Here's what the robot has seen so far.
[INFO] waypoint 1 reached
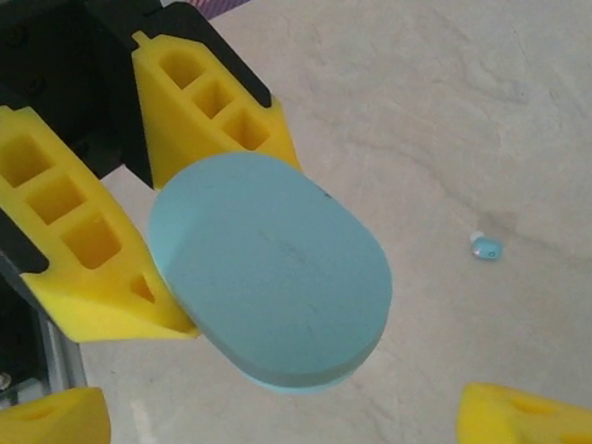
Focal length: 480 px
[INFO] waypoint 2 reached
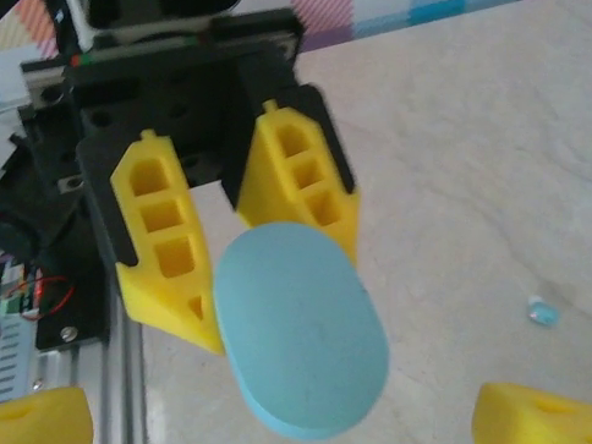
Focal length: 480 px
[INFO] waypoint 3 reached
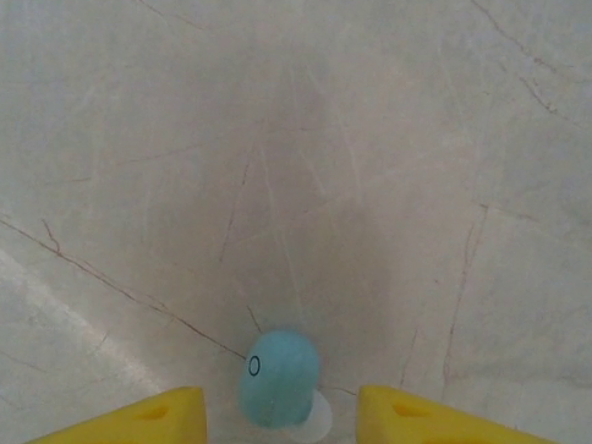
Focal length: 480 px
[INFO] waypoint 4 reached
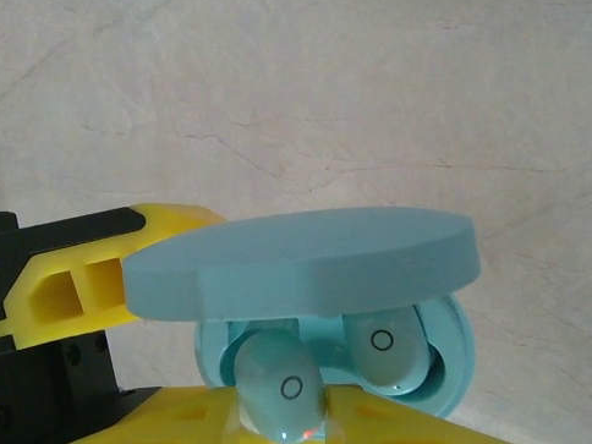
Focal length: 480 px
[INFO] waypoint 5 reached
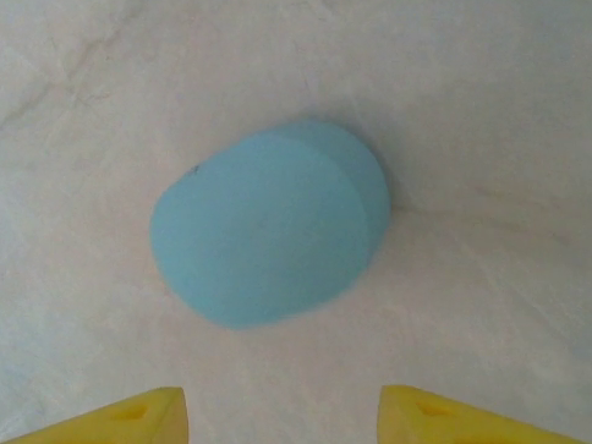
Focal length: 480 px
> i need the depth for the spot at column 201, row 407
Approximately 17.7 cm.
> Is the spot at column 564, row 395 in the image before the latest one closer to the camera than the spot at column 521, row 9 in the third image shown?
Nope.
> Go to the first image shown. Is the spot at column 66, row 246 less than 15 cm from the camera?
Yep.
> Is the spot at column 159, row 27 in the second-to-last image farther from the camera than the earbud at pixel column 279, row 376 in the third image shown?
Yep.
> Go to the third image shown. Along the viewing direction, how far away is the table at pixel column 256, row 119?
Approximately 9.7 cm.
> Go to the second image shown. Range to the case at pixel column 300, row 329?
Approximately 12.1 cm.
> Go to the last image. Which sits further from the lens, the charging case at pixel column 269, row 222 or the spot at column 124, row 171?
The spot at column 124, row 171.
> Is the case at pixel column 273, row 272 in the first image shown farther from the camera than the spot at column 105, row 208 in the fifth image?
Nope.
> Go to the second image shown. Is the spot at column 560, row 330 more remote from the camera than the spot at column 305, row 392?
Yep.
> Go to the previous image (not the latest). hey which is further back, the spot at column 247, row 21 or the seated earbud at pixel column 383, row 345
The spot at column 247, row 21.
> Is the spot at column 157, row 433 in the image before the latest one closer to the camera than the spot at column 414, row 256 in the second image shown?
Yep.
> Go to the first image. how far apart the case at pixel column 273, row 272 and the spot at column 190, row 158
Approximately 5.3 cm.
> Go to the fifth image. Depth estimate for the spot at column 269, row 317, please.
Approximately 10.8 cm.
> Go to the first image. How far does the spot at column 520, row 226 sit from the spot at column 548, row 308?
Approximately 7.1 cm.
